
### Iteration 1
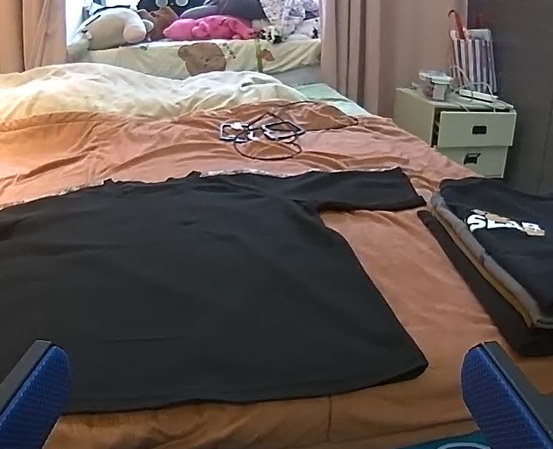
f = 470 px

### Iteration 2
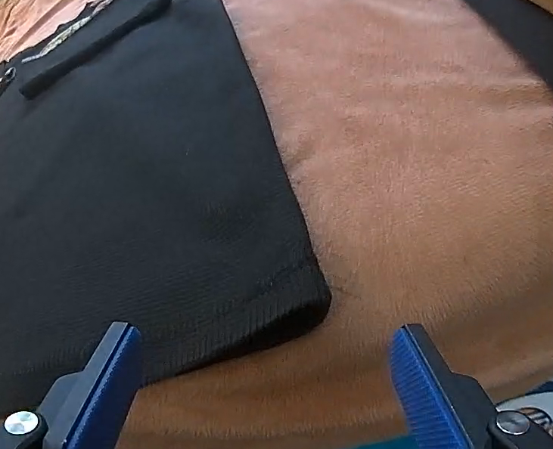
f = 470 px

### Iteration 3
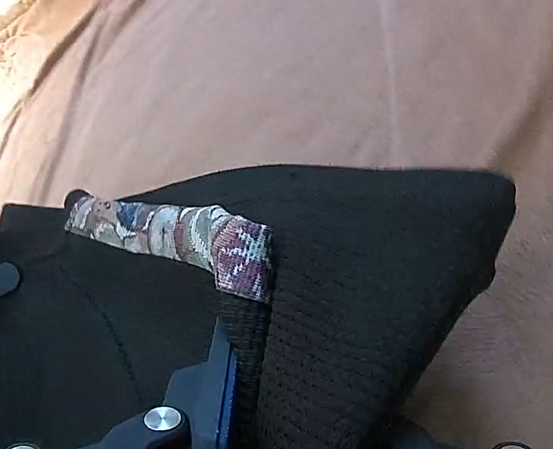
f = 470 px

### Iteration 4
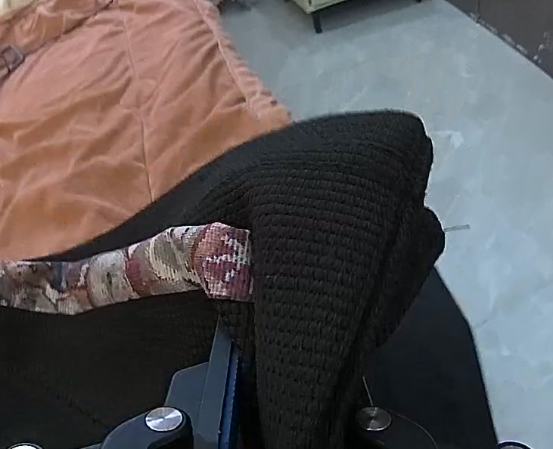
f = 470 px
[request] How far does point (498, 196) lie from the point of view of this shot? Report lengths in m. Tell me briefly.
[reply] The camera depth at point (498, 196) is 0.87 meters.
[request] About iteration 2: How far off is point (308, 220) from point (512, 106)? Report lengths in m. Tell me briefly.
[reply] distance from point (512, 106) to point (308, 220) is roughly 0.11 meters
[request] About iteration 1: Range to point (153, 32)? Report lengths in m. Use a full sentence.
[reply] As far as I can tell, point (153, 32) is 1.96 meters from the camera.
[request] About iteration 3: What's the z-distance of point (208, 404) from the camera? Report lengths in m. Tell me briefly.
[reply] The z-distance from the camera to point (208, 404) is 0.09 meters.
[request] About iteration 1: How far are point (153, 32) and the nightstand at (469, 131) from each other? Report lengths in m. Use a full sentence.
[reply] The distance of point (153, 32) from the nightstand at (469, 131) is about 1.41 meters.
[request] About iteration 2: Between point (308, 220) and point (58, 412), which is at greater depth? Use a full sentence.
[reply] Of point (308, 220) and point (58, 412), the camera is farther from point (308, 220).
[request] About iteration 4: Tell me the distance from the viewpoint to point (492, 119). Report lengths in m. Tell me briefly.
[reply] Point (492, 119) lies at roughly 1.01 meters from the camera.
